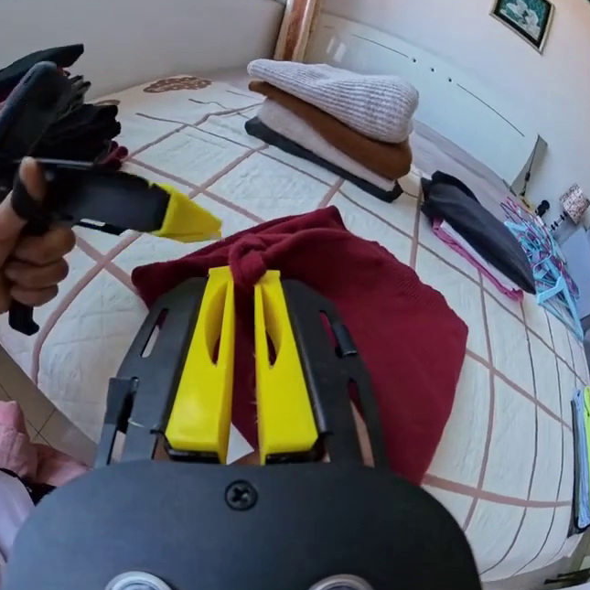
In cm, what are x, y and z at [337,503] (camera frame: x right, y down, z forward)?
(1.1, 4.4, 4.3)

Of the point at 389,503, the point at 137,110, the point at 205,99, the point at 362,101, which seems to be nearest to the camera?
the point at 389,503

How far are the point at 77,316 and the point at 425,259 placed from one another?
572 mm

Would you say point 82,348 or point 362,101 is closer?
point 82,348

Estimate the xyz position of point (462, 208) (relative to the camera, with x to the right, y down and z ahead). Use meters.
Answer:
(0.396, -0.200, 0.519)

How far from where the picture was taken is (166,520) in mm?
34

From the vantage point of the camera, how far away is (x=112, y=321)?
0.228m

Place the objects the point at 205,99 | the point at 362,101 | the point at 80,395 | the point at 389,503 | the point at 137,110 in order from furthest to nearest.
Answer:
the point at 205,99
the point at 137,110
the point at 362,101
the point at 80,395
the point at 389,503

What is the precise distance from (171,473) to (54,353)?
0.284 metres

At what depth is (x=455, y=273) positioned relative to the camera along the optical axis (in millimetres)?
489

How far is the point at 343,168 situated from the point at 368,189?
0.071m

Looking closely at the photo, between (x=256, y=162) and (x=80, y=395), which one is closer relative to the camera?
(x=80, y=395)

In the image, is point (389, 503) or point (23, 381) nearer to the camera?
point (389, 503)

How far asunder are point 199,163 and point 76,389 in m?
0.436

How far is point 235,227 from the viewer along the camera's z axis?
1.179 feet

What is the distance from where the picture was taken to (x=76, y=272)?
23.7 cm

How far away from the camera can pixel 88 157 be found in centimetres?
29.4

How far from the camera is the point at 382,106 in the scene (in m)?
0.398

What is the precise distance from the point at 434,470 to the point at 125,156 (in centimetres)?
72.0

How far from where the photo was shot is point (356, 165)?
51.1cm

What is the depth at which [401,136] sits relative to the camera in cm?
44.2

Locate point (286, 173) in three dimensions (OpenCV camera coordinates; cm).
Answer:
(-1.0, -24.6, 48.9)

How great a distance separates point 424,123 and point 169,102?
1863 mm
